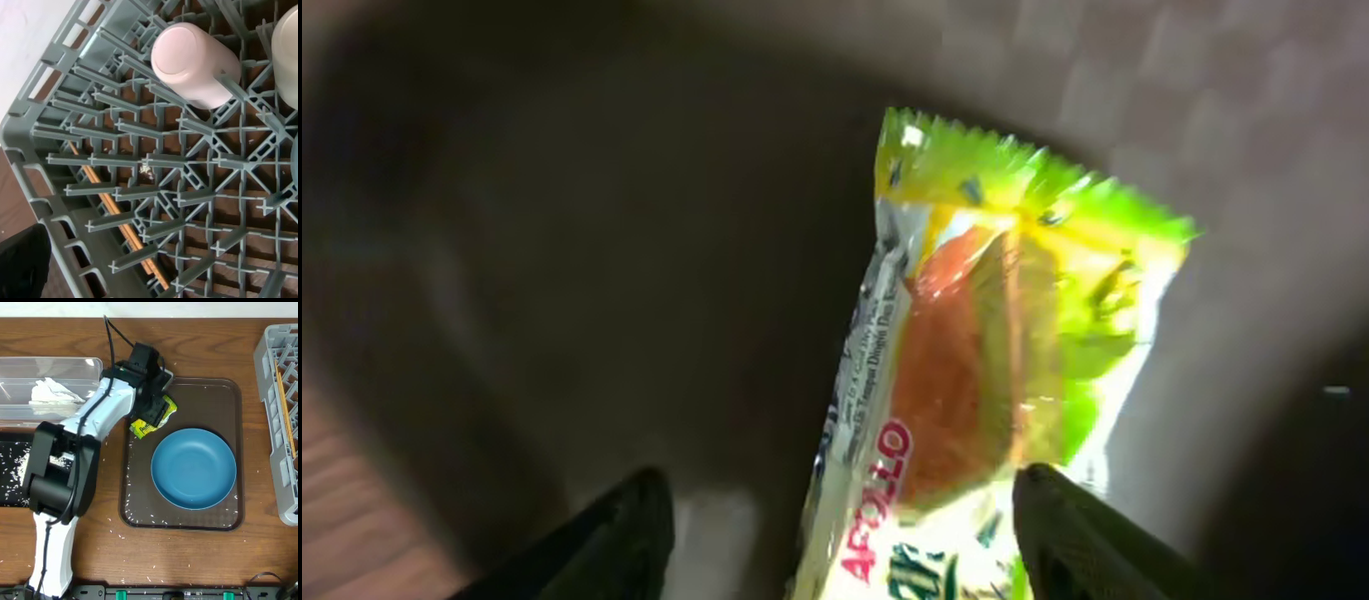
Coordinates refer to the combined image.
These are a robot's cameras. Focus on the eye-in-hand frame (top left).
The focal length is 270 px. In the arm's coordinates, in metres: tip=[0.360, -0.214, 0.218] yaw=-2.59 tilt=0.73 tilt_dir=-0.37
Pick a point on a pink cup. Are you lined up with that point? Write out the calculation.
Pink cup: pixel (193, 61)
Spot straight below the gripper: (272, 205)
Error right in the picture ≈ -0.048 m
Error up in the picture ≈ 0.127 m
Picture right, in the arm's axes = (cos(yaw), sin(yaw)) = (cos(-2.59), sin(-2.59)) = (-0.852, -0.524)
Picture up, in the arm's axes = (-sin(yaw), cos(yaw)) = (0.524, -0.852)
Move = error right · picture right + error up · picture up = -0.048 · (-0.852, -0.524) + 0.127 · (0.524, -0.852) = (0.107, -0.083) m
Goal = tip + move = (0.360, -0.214) + (0.107, -0.083) = (0.467, -0.297) m
Length of the move = √(0.107² + (-0.083)²) = 0.135 m
Lined up (within 0.02 m)? 0.135 ≥ 0.02, so no
